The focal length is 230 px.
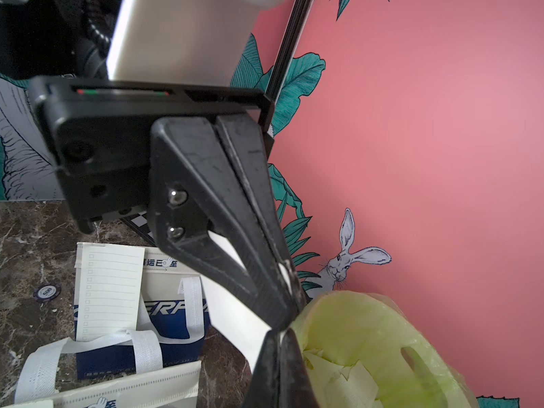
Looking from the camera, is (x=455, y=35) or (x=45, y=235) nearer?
(x=455, y=35)

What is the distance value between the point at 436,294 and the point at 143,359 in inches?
21.53

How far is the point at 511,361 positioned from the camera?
394 mm

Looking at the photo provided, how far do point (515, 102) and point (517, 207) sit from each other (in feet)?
0.55

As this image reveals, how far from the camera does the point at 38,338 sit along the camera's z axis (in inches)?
16.26

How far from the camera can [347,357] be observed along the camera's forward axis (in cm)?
44.6

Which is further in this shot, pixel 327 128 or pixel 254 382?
pixel 327 128

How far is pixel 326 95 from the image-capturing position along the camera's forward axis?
26.02 inches

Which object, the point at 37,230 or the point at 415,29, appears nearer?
the point at 415,29

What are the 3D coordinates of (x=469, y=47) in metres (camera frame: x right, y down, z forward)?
(0.371, -0.274, 0.428)

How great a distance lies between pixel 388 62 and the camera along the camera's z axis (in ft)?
1.75

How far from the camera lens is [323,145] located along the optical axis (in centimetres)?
67.7

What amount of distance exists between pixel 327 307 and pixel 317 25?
0.71m

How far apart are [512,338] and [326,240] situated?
41.0cm

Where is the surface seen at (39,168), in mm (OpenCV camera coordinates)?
(-603, -85, 604)

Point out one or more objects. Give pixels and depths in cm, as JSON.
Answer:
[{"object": "held receipt", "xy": [235, 318], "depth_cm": 11.3}]

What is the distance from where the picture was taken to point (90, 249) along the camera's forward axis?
29.5 cm

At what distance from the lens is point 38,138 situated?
568 mm
